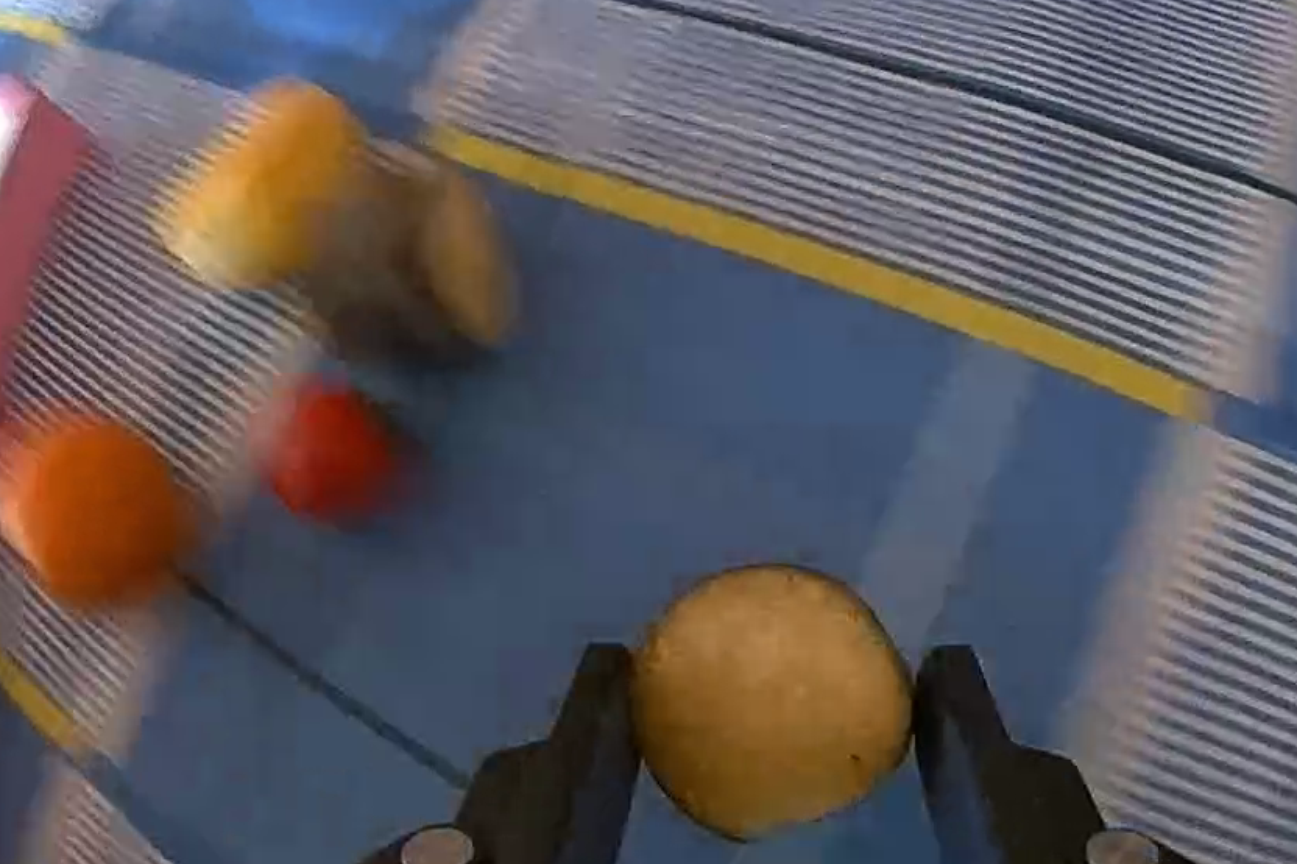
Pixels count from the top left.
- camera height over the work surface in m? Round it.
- roughly 0.15 m
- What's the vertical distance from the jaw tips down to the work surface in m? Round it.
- roughly 0.02 m
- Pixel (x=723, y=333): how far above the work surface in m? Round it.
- roughly 0.00 m
